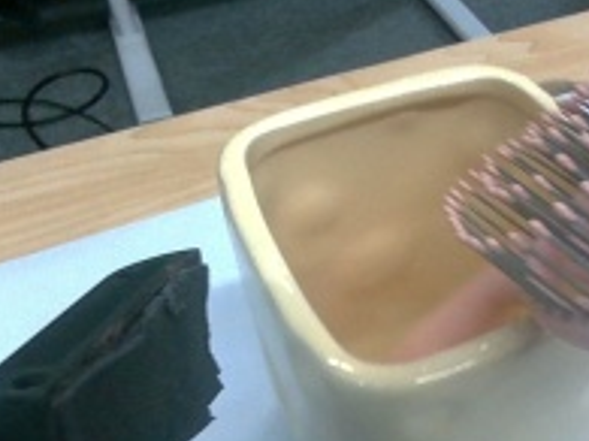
For this image, determine the depth of the point at x=191, y=104.

Around 57.2 in.

Checking: how far is the point at x=191, y=104 from the point at x=98, y=433?

Roughly 55.8 in.

How far is the point at x=143, y=7 from the point at x=270, y=321?

69.2 in or so.

